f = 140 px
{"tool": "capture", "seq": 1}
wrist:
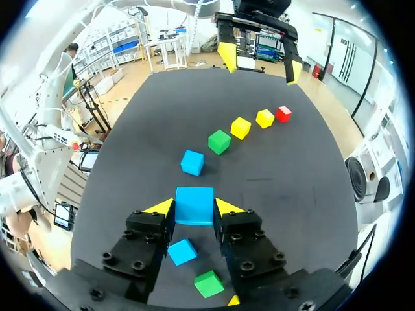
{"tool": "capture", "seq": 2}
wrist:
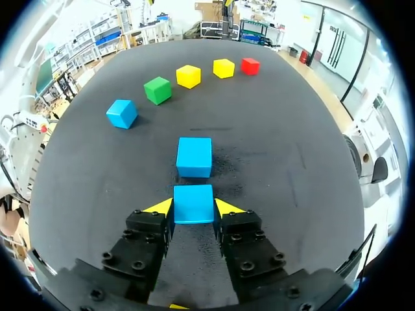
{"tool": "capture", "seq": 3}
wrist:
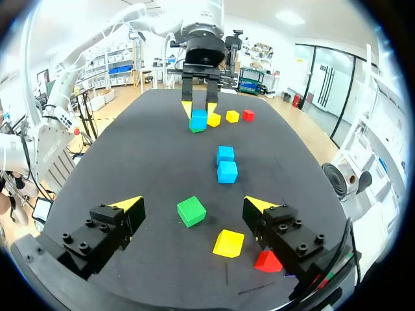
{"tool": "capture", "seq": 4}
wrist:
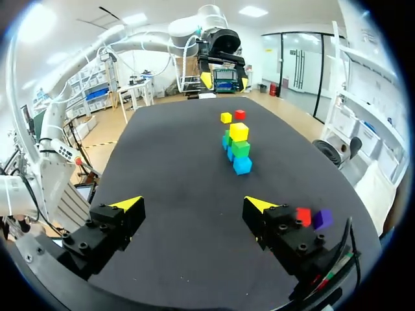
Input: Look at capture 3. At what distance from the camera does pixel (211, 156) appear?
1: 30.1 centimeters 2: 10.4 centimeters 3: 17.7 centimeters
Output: 1: 30.1 centimeters
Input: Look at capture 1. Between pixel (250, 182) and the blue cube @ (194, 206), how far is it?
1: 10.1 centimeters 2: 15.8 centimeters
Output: 2: 15.8 centimeters
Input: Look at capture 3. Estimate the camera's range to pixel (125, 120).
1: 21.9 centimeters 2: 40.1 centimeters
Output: 2: 40.1 centimeters
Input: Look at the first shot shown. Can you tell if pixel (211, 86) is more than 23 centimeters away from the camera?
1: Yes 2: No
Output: 1: Yes
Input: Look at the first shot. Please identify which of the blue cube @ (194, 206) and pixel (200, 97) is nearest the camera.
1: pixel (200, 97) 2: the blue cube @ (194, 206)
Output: 2: the blue cube @ (194, 206)
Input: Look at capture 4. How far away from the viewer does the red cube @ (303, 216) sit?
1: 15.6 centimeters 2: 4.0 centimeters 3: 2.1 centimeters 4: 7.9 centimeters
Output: 1: 15.6 centimeters
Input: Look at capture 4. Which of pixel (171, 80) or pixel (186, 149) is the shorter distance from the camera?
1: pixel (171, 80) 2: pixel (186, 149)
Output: 2: pixel (186, 149)
